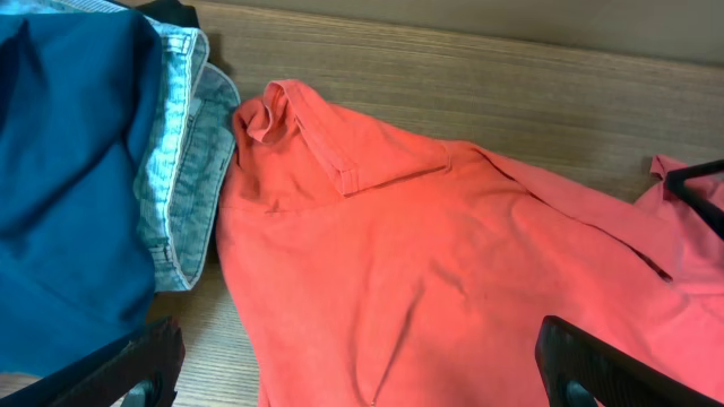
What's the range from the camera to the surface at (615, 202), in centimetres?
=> 34.4
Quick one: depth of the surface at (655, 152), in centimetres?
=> 36.2
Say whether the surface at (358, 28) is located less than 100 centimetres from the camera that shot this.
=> Yes
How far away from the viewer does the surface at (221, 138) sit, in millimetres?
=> 314
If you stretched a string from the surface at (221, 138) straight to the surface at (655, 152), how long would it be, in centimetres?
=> 41.6
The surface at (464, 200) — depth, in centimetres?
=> 33.6
